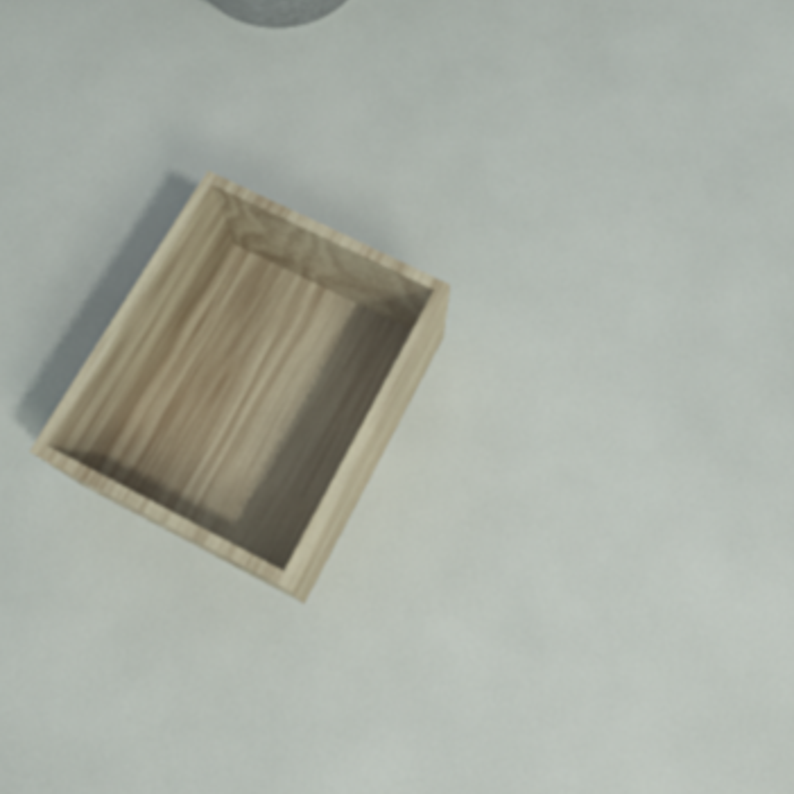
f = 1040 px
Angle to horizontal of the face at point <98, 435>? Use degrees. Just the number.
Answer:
90
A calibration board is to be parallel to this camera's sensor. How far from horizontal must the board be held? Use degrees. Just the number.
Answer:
15
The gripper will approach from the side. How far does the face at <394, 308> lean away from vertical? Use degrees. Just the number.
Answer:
1
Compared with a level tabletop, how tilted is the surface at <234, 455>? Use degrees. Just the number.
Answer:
0
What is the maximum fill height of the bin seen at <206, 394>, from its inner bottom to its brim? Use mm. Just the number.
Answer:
38
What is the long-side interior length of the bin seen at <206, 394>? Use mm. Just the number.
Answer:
75
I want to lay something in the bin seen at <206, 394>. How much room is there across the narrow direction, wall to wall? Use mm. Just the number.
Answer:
63
